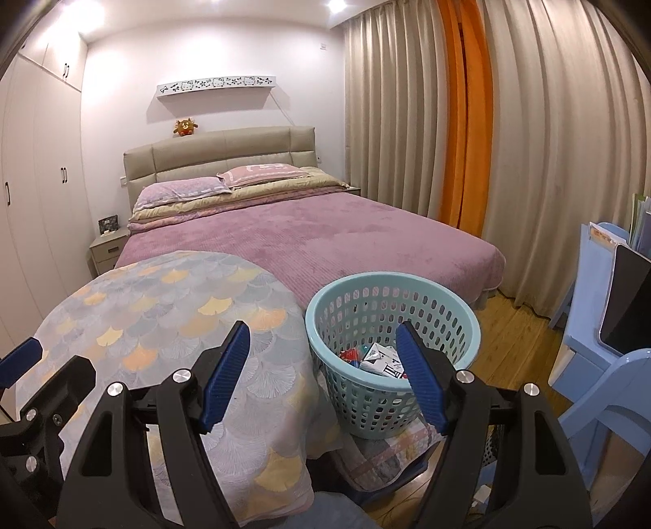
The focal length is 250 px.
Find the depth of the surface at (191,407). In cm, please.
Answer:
6.0 centimetres
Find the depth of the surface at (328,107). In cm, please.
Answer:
245.2 centimetres
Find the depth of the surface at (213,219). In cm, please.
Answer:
142.5 centimetres
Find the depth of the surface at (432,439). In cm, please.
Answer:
38.3 centimetres
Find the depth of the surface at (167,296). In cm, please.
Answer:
37.2 centimetres
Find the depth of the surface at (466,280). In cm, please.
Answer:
89.0 centimetres
